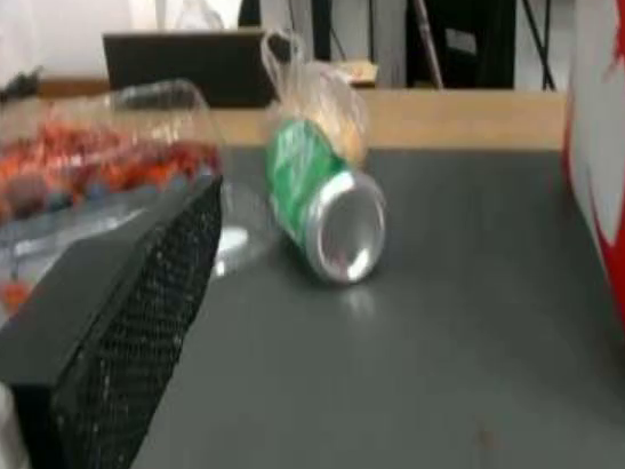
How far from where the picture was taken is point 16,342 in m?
0.083

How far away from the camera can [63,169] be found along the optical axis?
0.480 metres

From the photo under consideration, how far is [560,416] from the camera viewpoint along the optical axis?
0.243 meters

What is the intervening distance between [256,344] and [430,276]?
114mm

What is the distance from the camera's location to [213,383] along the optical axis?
0.971 ft

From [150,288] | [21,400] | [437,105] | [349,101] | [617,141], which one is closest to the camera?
[21,400]

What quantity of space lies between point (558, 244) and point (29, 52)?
868 mm

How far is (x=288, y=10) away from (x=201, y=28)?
0.500 metres

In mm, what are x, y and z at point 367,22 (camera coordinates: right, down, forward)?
(188, -539, 1844)

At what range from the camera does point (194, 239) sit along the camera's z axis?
11.4 centimetres

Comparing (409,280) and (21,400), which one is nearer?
(21,400)

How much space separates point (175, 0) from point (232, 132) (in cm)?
23.3

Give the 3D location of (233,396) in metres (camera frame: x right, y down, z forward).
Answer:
(-0.036, 0.058, 0.286)

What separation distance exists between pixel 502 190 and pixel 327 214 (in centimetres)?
18.8

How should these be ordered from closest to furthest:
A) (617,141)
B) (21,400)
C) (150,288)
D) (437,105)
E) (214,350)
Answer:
(21,400) < (150,288) < (617,141) < (214,350) < (437,105)

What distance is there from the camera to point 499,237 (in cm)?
38.8

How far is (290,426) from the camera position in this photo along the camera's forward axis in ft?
0.867

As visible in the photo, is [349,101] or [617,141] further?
[349,101]

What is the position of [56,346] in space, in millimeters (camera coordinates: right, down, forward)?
(-33, 11, 82)

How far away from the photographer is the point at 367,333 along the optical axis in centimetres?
31.3

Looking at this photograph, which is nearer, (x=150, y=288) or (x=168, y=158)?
(x=150, y=288)

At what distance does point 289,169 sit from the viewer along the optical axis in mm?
396

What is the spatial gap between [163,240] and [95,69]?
2.888 ft
